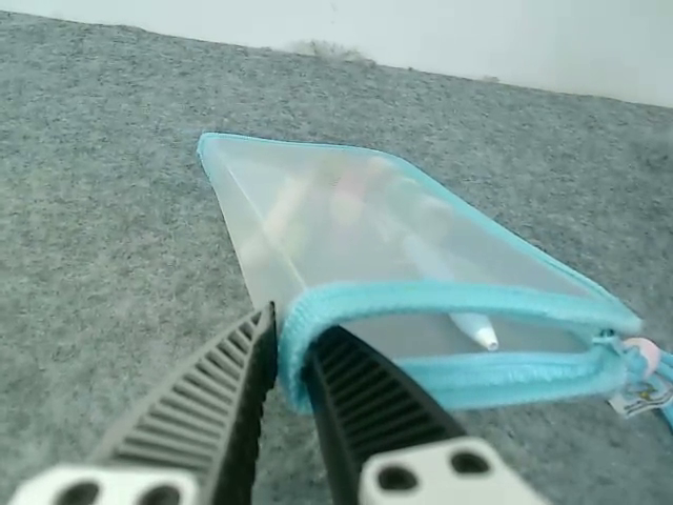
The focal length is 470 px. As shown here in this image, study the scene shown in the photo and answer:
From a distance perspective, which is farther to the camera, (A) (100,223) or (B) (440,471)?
(A) (100,223)

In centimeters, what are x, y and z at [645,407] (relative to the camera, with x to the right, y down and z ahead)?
(14.5, 7.2, 22.2)

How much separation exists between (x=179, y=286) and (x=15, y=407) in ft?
0.260

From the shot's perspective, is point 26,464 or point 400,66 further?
point 400,66

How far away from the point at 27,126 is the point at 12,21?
126mm

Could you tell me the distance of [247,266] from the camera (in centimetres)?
23.4

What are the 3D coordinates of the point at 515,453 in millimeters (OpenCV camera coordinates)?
(76, 85, 202)

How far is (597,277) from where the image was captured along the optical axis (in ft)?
0.914

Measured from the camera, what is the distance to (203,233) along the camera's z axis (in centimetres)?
25.2

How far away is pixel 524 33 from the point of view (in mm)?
385

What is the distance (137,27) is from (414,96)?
22.0 cm

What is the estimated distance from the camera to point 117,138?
285mm

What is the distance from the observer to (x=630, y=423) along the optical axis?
219mm

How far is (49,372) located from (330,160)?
183 millimetres

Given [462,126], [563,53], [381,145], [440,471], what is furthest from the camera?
[563,53]

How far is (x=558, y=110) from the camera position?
0.401m

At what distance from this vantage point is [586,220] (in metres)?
0.317
